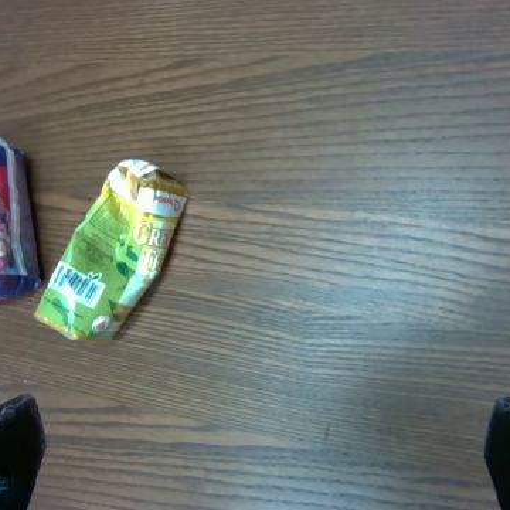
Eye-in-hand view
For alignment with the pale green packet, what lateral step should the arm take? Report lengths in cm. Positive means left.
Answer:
11.2
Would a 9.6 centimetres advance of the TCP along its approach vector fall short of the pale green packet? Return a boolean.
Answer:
true
